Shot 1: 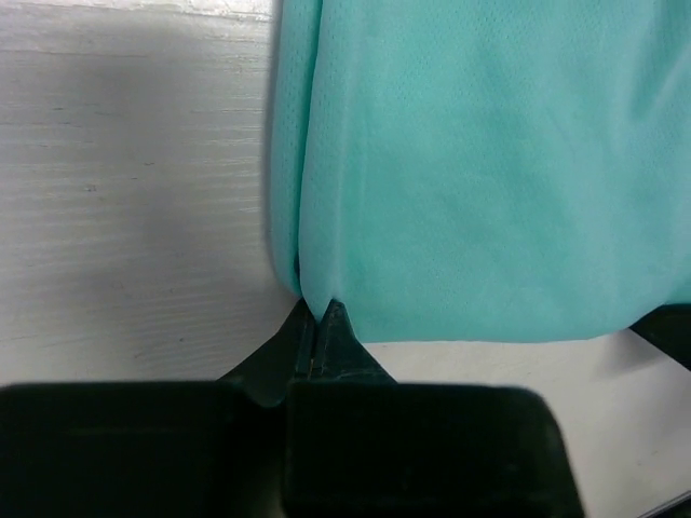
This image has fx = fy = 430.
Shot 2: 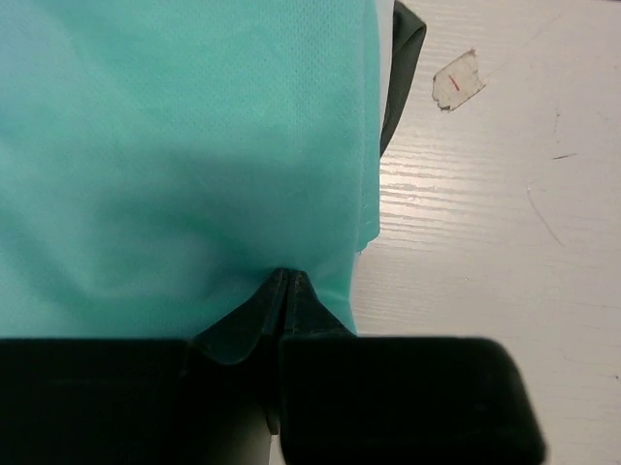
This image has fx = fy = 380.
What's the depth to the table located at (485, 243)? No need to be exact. 202 mm
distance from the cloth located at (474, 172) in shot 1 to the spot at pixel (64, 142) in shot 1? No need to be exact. 121 mm
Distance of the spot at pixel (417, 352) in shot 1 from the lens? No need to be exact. 185 mm
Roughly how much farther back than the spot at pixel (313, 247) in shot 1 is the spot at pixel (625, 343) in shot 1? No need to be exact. 121 mm
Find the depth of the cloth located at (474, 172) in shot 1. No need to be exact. 145 mm
